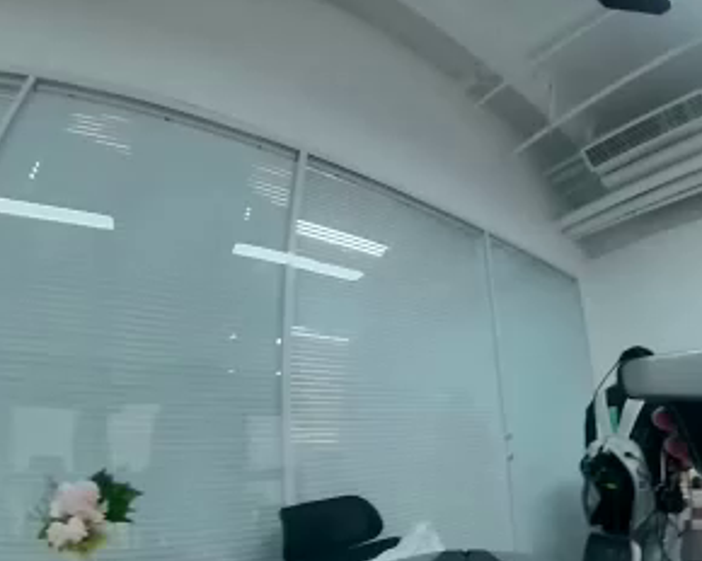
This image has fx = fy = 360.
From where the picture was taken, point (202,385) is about 1.00 m away.
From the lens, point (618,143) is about 2.02 m away.
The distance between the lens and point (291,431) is 1.03 m.
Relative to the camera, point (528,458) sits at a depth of 1.34 m.
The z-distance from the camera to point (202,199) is 1.23 m.
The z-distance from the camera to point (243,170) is 1.34 m.
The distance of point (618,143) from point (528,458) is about 2.14 m.
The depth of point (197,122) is 1.33 m.
